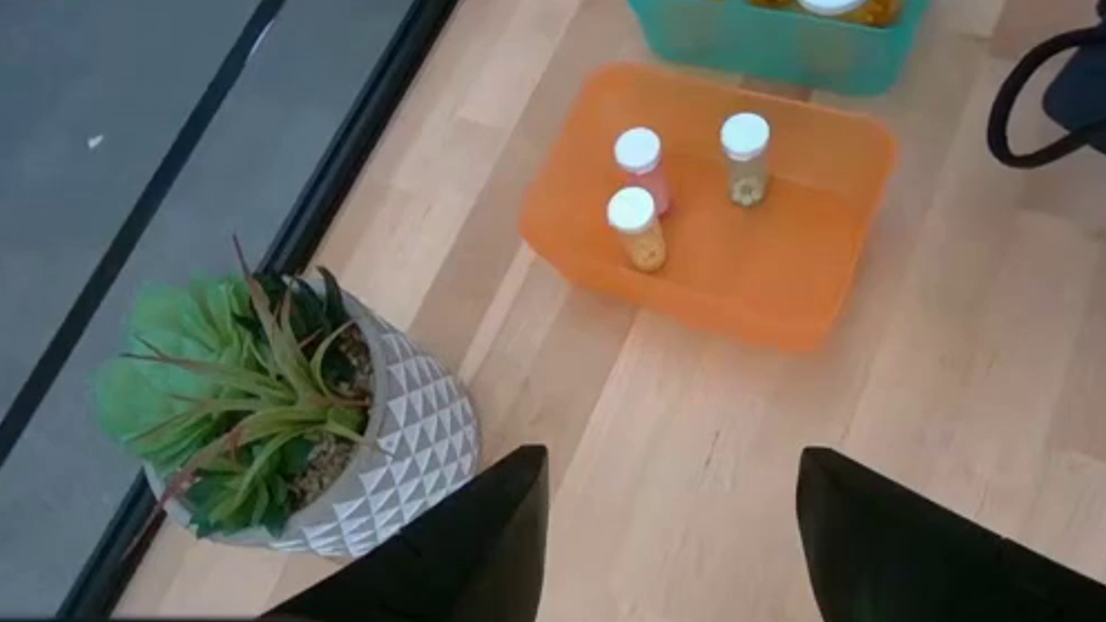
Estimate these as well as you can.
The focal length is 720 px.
The direction the orange bin @ [750, 282] must move sideways to be horizontally centred in the image is left.
Sliding the round white cap @ [636, 146] over to the orange bin @ [750, 282] would move it in the image in this vertical direction: down.
